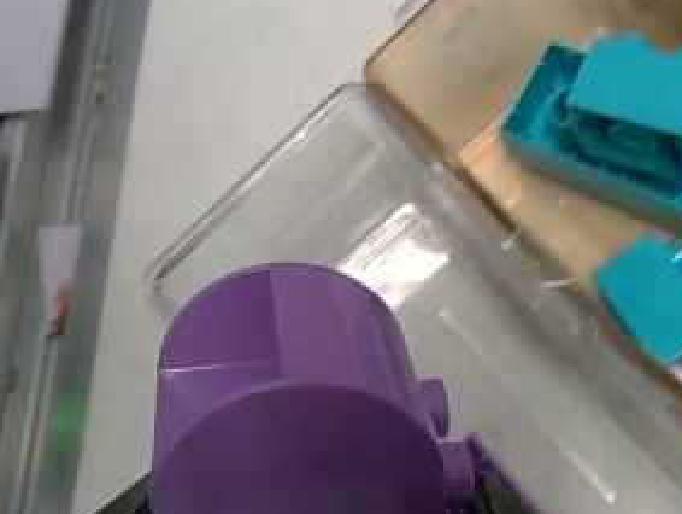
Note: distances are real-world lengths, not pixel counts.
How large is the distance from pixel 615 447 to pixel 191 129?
0.189 metres

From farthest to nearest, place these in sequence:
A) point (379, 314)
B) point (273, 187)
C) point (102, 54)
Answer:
1. point (102, 54)
2. point (273, 187)
3. point (379, 314)

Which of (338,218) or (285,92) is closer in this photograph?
(338,218)

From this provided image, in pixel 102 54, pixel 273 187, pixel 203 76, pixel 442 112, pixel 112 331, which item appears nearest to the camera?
pixel 273 187

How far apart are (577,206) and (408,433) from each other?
0.188 meters

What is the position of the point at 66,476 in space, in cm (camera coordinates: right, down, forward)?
(-9.6, 7.7, 32.5)

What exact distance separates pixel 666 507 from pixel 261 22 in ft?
0.723

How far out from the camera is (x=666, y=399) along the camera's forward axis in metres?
0.207

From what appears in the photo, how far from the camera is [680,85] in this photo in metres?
0.232

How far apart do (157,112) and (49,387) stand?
109 millimetres

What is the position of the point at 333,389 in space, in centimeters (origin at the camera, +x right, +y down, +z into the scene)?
(-0.1, 1.6, 11.3)

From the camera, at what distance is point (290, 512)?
11.8cm

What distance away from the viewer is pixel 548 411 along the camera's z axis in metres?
0.272

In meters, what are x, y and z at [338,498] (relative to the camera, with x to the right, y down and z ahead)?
(0.000, 0.031, 0.118)

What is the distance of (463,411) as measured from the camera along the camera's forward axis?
280 millimetres

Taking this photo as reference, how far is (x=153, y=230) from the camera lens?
344 millimetres

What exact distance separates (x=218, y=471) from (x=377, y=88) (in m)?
0.154

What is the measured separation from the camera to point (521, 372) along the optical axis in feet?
0.912

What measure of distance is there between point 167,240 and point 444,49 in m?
0.126

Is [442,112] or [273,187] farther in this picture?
[442,112]

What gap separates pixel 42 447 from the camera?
0.341m

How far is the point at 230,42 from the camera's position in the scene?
360 mm

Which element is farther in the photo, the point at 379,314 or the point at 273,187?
the point at 273,187
